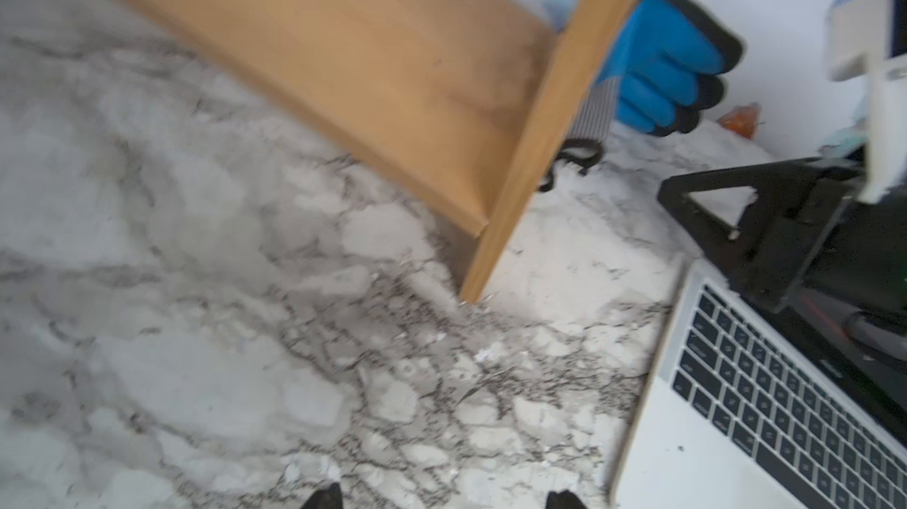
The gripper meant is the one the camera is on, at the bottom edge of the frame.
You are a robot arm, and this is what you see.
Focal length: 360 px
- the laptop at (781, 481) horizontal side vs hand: right
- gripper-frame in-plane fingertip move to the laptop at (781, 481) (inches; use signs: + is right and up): 9.9, -5.5
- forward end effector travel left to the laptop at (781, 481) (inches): 4.7
